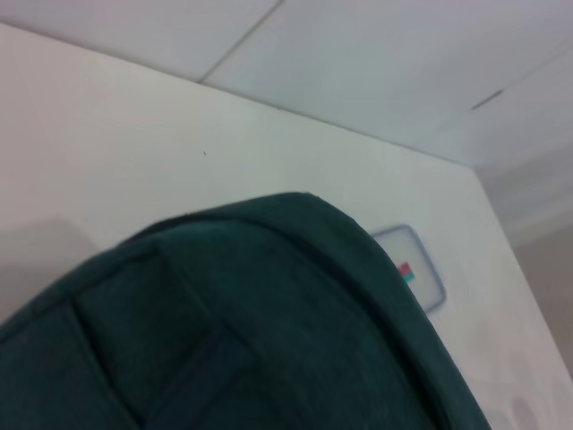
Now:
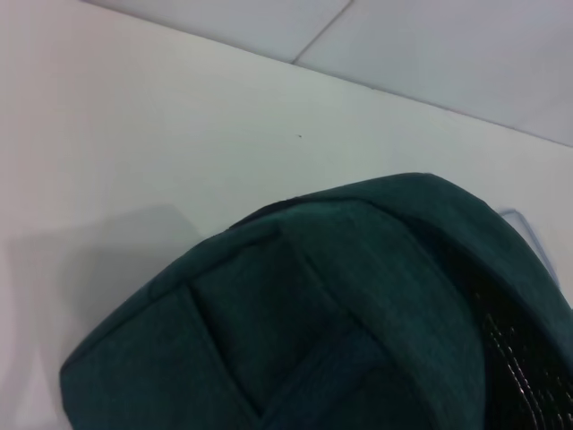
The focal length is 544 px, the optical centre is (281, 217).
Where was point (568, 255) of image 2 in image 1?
[456, 267]
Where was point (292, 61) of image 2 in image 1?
[199, 80]
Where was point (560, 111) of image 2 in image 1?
[451, 136]
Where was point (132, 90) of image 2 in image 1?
[33, 103]
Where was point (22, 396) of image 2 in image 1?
out of view
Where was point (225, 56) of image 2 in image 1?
[132, 73]
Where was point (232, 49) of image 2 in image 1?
[140, 66]
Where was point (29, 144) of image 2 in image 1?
out of view
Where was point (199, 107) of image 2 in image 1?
[103, 122]
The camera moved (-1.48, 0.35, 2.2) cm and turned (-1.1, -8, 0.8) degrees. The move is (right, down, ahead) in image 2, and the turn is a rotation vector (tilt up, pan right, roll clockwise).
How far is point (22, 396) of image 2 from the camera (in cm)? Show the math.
Same point in image 1: out of view, so can't triangulate
Depth ≈ 24.9 cm
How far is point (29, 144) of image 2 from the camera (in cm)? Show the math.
Same point in image 1: out of view, so can't triangulate
Depth ≈ 30.4 cm
